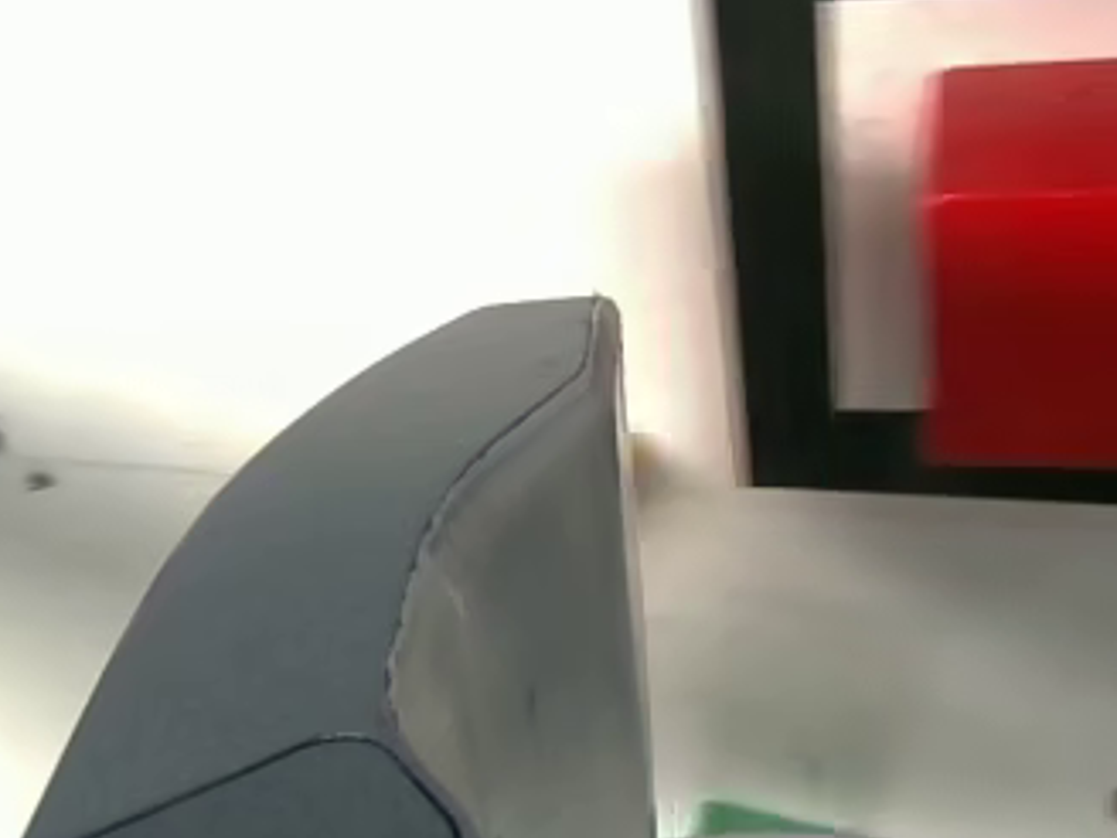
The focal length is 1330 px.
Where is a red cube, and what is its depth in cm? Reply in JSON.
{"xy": [1105, 209], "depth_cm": 15.4}
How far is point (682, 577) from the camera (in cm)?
25.9
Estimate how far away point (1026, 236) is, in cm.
15.8
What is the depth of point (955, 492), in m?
0.232
